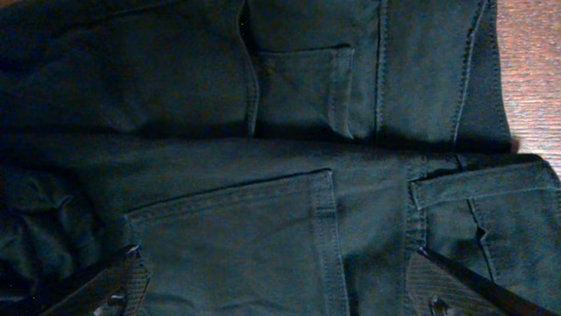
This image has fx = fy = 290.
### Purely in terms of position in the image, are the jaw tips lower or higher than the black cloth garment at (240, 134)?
lower

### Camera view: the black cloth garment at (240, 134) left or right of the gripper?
left

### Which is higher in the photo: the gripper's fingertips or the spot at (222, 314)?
the gripper's fingertips

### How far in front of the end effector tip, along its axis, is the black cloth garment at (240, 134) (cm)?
8.8 cm

